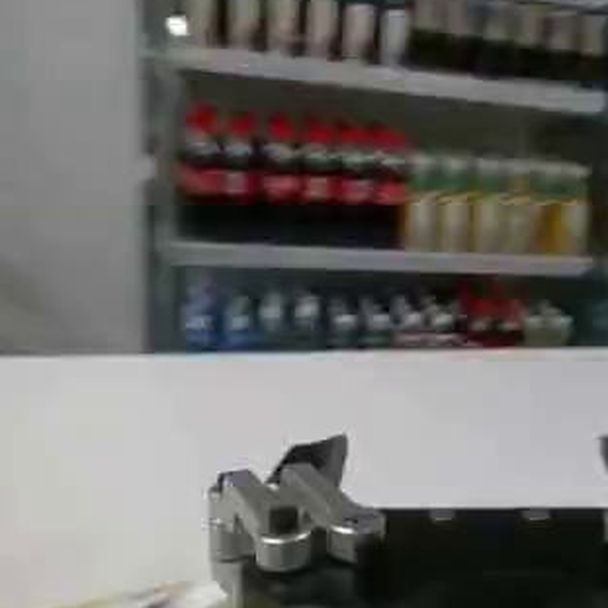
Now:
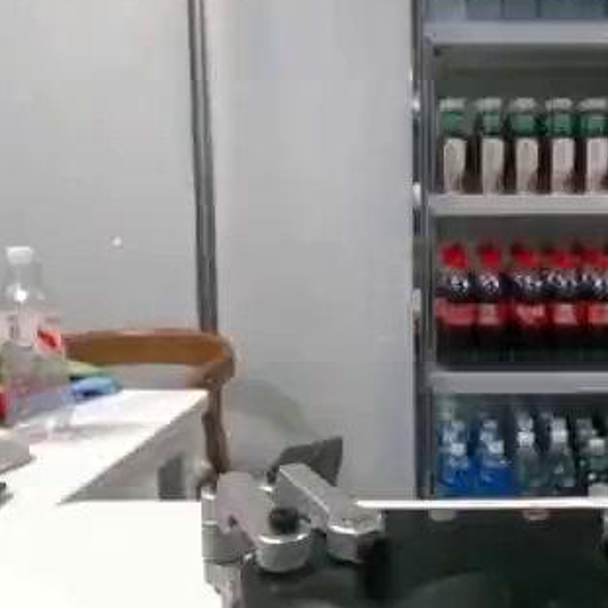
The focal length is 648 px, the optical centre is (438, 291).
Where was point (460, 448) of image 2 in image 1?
[201, 322]
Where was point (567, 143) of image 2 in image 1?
[329, 6]
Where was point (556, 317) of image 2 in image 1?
[308, 191]
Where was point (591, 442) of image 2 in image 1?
[339, 319]
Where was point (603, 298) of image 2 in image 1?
[356, 175]
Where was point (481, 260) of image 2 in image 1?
[228, 126]
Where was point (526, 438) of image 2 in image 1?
[273, 314]
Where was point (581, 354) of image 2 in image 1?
[331, 231]
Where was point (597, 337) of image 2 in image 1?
[348, 214]
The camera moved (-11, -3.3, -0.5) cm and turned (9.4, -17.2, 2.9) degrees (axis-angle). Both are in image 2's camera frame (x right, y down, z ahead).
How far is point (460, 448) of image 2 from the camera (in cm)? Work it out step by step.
Match in image 1: (201, 322)
Lens distortion: small
Without the rotation = (201, 322) rotated by (-9.4, 17.2, -2.9) degrees = (407, 433)
Shift in x = 407 − 460 = -53 px
Pixels from centre = 407 − 438 = -31 px
Depth = (focal length × move right − pixels from centre × move ahead) ÷ shift = (648 × (-11) − (-31) × (-0.5)) ÷ (-53) = (-7128 − 15.5) ÷ (-53) = -7143.5 ÷ (-53) = 134.8 cm
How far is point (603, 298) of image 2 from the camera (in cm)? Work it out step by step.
Match in image 1: (356, 175)
Lens distortion: small
Without the rotation = (356, 175) rotated by (-9.4, 17.2, -2.9) degrees = (549, 282)
Shift in x = 549 − 603 = -54 px
Pixels from centre = 549 − 438 = 111 px
Depth = (focal length × move right − pixels from centre × move ahead) ÷ shift = (648 × (-11) − 111 × (-0.5)) ÷ (-54) = (-7128 − (-55.5)) ÷ (-54) = -7072.5 ÷ (-54) = 131.0 cm
